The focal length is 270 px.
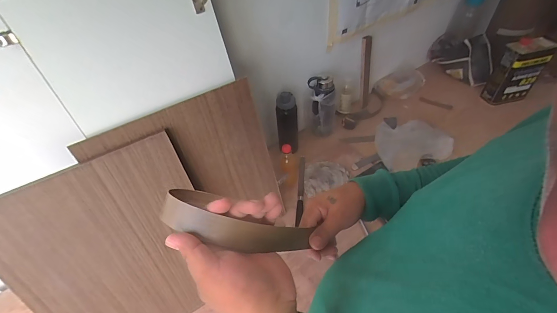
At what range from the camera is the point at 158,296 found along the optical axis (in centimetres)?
67.0

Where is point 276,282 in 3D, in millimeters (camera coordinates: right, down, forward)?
(-2, 117, 256)

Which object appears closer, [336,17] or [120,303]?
[120,303]

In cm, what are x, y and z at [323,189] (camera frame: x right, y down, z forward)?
(15.4, 11.2, 93.9)

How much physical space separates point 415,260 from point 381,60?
1110mm

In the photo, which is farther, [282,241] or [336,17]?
[336,17]

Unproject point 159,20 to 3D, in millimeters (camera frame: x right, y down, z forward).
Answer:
(-263, -300, 608)

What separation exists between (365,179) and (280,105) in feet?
1.839

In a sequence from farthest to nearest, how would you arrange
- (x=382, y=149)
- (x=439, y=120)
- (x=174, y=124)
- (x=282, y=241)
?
(x=439, y=120) → (x=382, y=149) → (x=174, y=124) → (x=282, y=241)

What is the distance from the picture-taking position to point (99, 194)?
55.9 centimetres

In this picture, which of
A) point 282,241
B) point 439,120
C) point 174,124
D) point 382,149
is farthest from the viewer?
point 439,120

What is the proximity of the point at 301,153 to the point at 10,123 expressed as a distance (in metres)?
0.848

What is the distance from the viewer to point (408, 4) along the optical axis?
103.2cm

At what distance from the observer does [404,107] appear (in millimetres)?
1185

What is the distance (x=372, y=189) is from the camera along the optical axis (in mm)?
411

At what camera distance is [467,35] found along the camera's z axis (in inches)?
55.56

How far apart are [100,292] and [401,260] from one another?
0.651m

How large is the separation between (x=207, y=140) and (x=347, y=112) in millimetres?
765

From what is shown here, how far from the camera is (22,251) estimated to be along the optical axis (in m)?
0.526

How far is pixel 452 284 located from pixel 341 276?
18.0cm

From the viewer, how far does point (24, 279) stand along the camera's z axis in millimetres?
537

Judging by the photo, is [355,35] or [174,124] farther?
[355,35]

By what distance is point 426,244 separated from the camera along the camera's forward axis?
231mm
